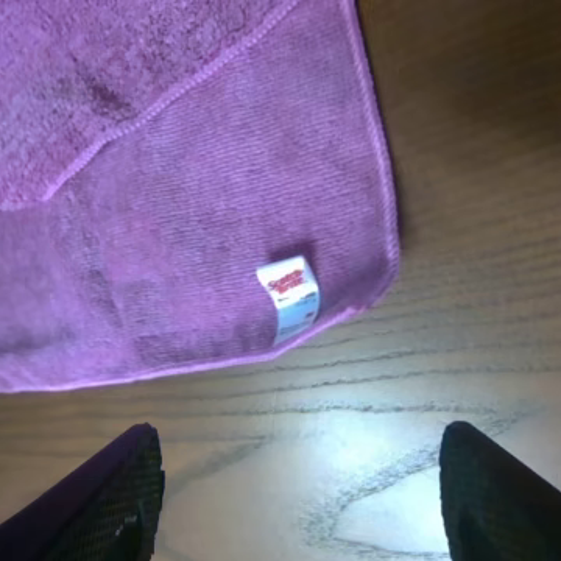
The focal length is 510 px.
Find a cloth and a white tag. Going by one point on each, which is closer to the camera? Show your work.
Cloth: at (100, 153), depth ~ 23.6 cm
White tag: at (287, 278), depth ~ 21.3 cm
Comparison: 21.3 < 23.6
Answer: white tag
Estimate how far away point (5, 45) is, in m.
0.233
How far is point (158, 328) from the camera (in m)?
0.240
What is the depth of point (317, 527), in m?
0.227
